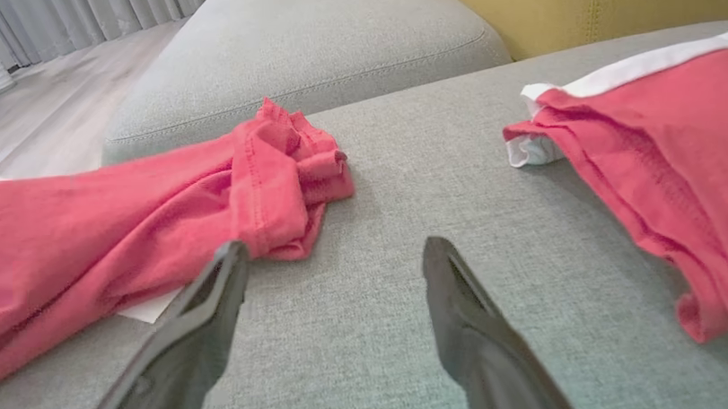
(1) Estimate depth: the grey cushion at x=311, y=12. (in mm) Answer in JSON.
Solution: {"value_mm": 695}
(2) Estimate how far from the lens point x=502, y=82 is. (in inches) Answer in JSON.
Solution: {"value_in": 13.0}
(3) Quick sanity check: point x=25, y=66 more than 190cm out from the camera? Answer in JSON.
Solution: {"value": true}
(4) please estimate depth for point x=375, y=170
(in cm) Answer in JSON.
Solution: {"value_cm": 25.0}
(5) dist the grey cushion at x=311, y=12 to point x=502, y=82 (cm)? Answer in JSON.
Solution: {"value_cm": 46.0}
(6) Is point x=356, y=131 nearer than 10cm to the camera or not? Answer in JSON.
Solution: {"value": false}
